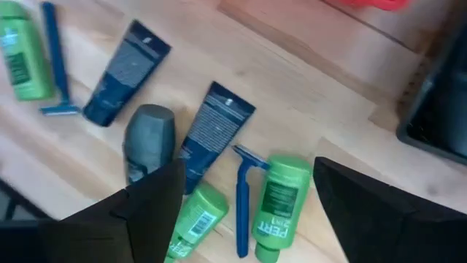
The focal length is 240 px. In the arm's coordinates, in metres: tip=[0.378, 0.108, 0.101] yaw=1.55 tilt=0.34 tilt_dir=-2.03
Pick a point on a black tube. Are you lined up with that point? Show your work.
Black tube: pixel (211, 131)
Spot straight below the gripper: (282, 126)
Offset right in the image ≈ -0.059 m
Offset up in the image ≈ -0.004 m
Image right, in the arm's axes = (cos(yaw), sin(yaw)) = (cos(1.55), sin(1.55)) = (0.021, 1.000)
Image up, in the arm's axes = (-sin(yaw), cos(yaw)) = (-1.000, 0.021)
Move = offset right × image right + offset up × image up = -0.059 × (0.021, 1.000) + (-0.004) × (-1.000, 0.021) = (0.003, -0.059) m
New position = tip + move = (0.378, 0.108) + (0.003, -0.059) = (0.381, 0.049) m
Distance to move = √(0.003² + (-0.059)²) = 0.059 m
Lined up (within 0.02 m)? 0.059 ≥ 0.02, so no
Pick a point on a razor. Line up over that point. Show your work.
Razor: pixel (243, 196)
Spot straight below the gripper: (282, 126)
Offset right in the image ≈ -0.029 m
Offset up in the image ≈ -0.060 m
Image right, in the arm's axes = (cos(yaw), sin(yaw)) = (cos(1.55), sin(1.55)) = (0.021, 1.000)
Image up, in the arm's axes = (-sin(yaw), cos(yaw)) = (-1.000, 0.021)
Move = offset right × image right + offset up × image up = -0.029 × (0.021, 1.000) + (-0.060) × (-1.000, 0.021) = (0.059, -0.030) m
New position = tip + move = (0.378, 0.108) + (0.059, -0.030) = (0.437, 0.078) m
Distance to move = √(0.059² + (-0.030)²) = 0.066 m
Lined up already (within 0.02 m)? 0.066 ≥ 0.02, so no
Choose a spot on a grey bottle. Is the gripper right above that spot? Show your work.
Grey bottle: pixel (148, 138)
Spot straight below the gripper: (282, 126)
Offset right in the image ≈ -0.105 m
Offset up in the image ≈ -0.007 m
Image right, in the arm's axes = (cos(yaw), sin(yaw)) = (cos(1.55), sin(1.55)) = (0.021, 1.000)
Image up, in the arm's axes = (-sin(yaw), cos(yaw)) = (-1.000, 0.021)
Move = offset right × image right + offset up × image up = -0.105 × (0.021, 1.000) + (-0.007) × (-1.000, 0.021) = (0.005, -0.105) m
New position = tip + move = (0.378, 0.108) + (0.005, -0.105) = (0.383, 0.003) m
Distance to move = √(0.005² + (-0.105)²) = 0.105 m
Lined up (within 0.02 m)? 0.105 ≥ 0.02, so no
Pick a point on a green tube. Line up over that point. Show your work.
Green tube: pixel (277, 208)
Spot straight below the gripper: (282, 126)
Offset right in the image ≈ 0.002 m
Offset up in the image ≈ -0.063 m
Image right, in the arm's axes = (cos(yaw), sin(yaw)) = (cos(1.55), sin(1.55)) = (0.021, 1.000)
Image up, in the arm's axes = (-sin(yaw), cos(yaw)) = (-1.000, 0.021)
Move = offset right × image right + offset up × image up = 0.002 × (0.021, 1.000) + (-0.063) × (-1.000, 0.021) = (0.063, 0.001) m
New position = tip + move = (0.378, 0.108) + (0.063, 0.001) = (0.441, 0.109) m
Distance to move = √(0.063² + 0.001²) = 0.063 m
Lined up already (within 0.02 m)? 0.063 ≥ 0.02, so no
